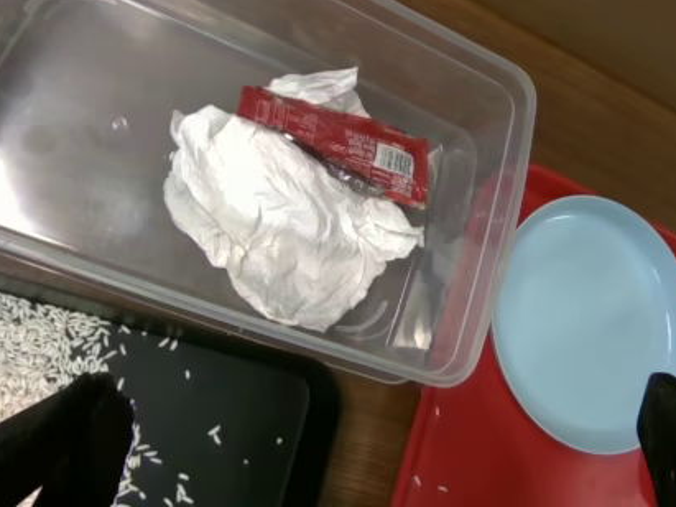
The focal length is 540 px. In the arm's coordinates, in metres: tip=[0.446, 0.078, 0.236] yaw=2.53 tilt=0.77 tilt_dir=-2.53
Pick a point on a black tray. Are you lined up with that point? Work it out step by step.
Black tray: at (259, 390)
Where the gripper would land, going straight down: (251, 366)
Error right in the picture ≈ 0.005 m
Error up in the picture ≈ -0.015 m
Picture right, in the arm's axes = (cos(yaw), sin(yaw)) = (cos(2.53), sin(2.53)) = (-0.819, 0.574)
Picture up, in the arm's axes = (-sin(yaw), cos(yaw)) = (-0.574, -0.819)
Move = error right × picture right + error up × picture up = 0.005 × (-0.819, 0.574) + (-0.015) × (-0.574, -0.819) = (0.005, 0.015) m
Goal = tip + move = (0.446, 0.078) + (0.005, 0.015) = (0.451, 0.093) m
Length of the move = √(0.005² + 0.015²) = 0.016 m
Lined up (within 0.02 m)? 0.016 < 0.02, so yes
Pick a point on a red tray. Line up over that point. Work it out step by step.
Red tray: at (486, 460)
Where the gripper would land, going straight down: (251, 366)
Error right in the picture ≈ 0.158 m
Error up in the picture ≈ -0.059 m
Picture right, in the arm's axes = (cos(yaw), sin(yaw)) = (cos(2.53), sin(2.53)) = (-0.819, 0.574)
Picture up, in the arm's axes = (-sin(yaw), cos(yaw)) = (-0.574, -0.819)
Move = error right × picture right + error up × picture up = 0.158 × (-0.819, 0.574) + (-0.059) × (-0.574, -0.819) = (-0.096, 0.139) m
Goal = tip + move = (0.446, 0.078) + (-0.096, 0.139) = (0.350, 0.217) m
Length of the move = √((-0.096)² + 0.139²) = 0.169 m
Already lined up (within 0.02 m)? 0.169 ≥ 0.02, so no
